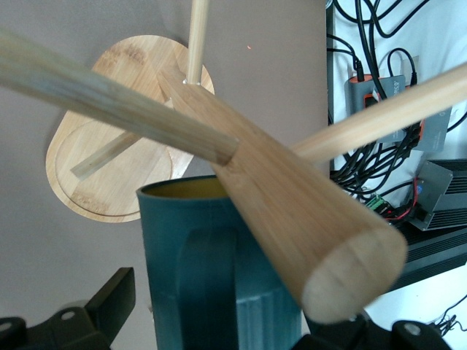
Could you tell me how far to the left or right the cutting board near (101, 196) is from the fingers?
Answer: Left by 5.7 in.
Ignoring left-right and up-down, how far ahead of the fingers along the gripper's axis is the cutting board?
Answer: 6.3 in.
